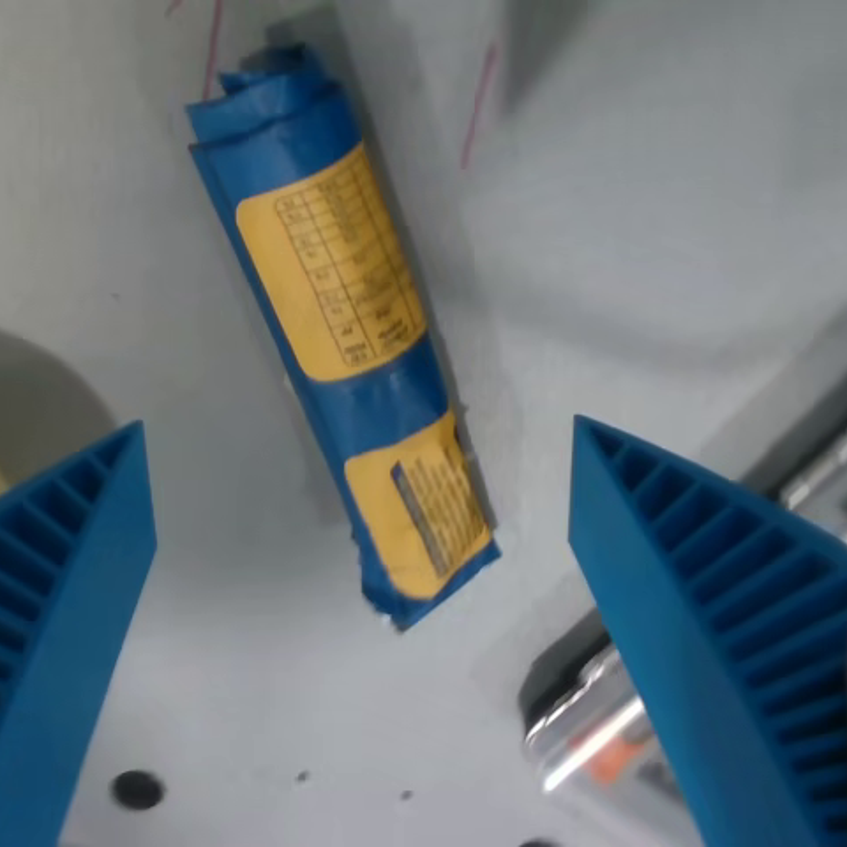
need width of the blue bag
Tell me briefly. About 3.8cm across.
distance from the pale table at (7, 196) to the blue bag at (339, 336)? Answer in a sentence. It comes to 9.1cm.
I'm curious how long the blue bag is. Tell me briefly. About 14.7cm, I think.
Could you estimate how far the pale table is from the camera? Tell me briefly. 26.8cm or so.
